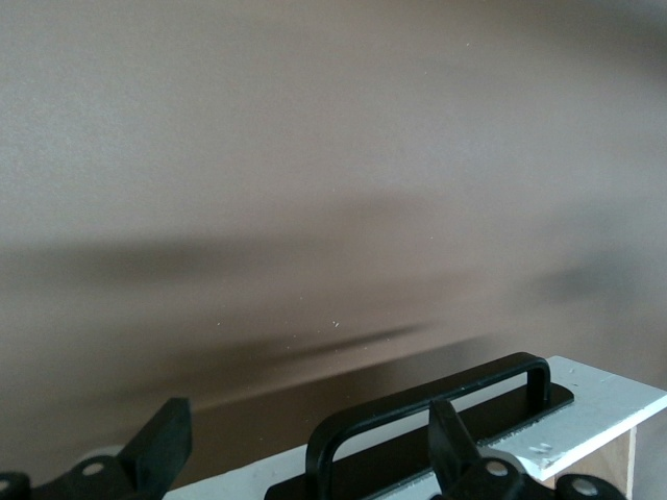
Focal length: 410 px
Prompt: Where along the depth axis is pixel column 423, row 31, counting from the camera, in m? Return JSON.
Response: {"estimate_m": 0.35}

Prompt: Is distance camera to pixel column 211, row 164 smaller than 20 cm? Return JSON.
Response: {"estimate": false}

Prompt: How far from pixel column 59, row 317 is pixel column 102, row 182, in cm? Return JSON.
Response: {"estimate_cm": 9}

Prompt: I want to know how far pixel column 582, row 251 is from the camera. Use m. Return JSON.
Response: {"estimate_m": 0.54}

